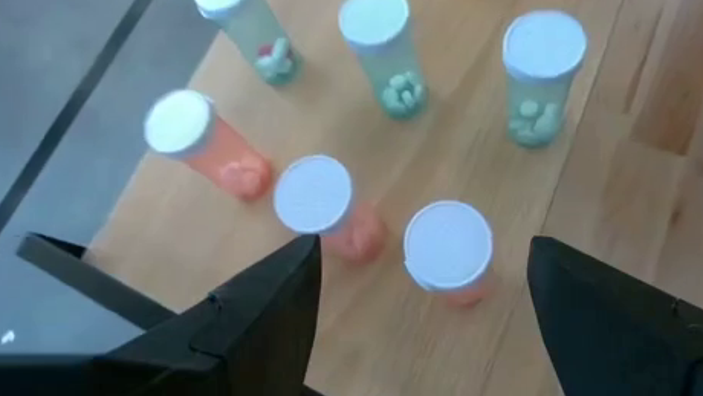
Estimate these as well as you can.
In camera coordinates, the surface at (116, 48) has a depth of 172.3 centimetres.
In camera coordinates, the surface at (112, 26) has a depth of 176.3 centimetres.
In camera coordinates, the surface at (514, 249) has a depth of 19.2 centimetres.
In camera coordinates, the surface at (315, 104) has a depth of 24.3 centimetres.
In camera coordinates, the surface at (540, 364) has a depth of 30.9 centimetres.
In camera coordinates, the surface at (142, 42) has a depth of 169.8 centimetres.
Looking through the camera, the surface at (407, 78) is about 20.3 centimetres away.
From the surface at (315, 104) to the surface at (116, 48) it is 173.6 centimetres.
